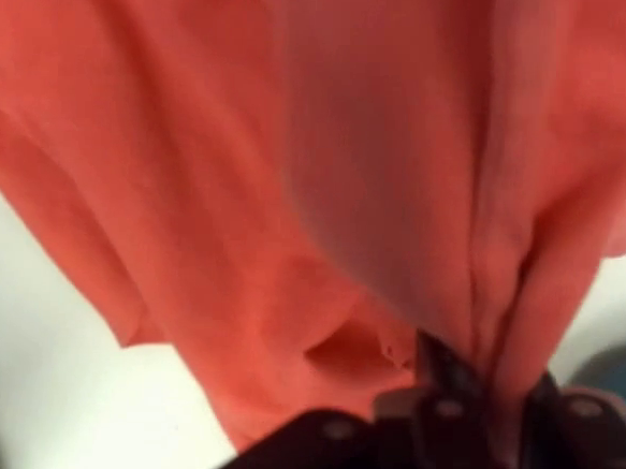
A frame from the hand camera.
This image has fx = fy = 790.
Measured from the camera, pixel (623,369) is 0.270 meters away.
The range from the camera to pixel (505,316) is 0.142 meters.
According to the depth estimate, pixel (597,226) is 0.142 meters from the camera.
